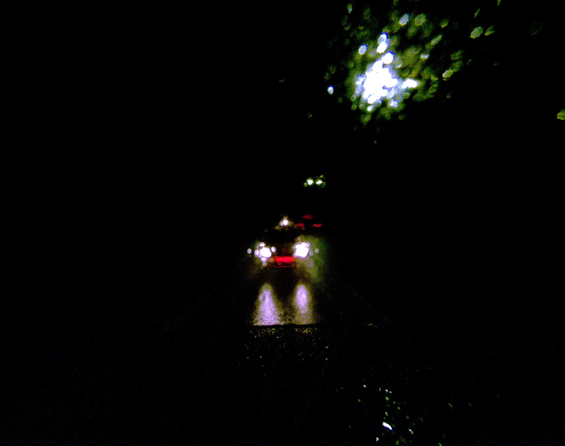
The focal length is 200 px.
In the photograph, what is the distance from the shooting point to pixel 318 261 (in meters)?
8.59

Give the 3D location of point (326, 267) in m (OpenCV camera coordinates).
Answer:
(1.62, 1.58, 7.45)

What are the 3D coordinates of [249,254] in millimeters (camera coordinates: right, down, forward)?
(-1925, 1654, 11305)

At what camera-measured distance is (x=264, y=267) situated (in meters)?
6.13

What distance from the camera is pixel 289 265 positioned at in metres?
6.08

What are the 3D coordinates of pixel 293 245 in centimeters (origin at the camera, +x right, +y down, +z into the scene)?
(33, 67, 657)

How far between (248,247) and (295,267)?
8.97 m

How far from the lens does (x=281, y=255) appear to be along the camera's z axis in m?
6.18

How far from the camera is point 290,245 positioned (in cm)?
677

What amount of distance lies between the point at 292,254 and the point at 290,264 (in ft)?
1.07

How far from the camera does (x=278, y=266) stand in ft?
19.9

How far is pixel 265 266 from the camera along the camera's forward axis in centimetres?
614

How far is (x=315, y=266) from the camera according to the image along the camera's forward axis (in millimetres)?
7684

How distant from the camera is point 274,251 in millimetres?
6196
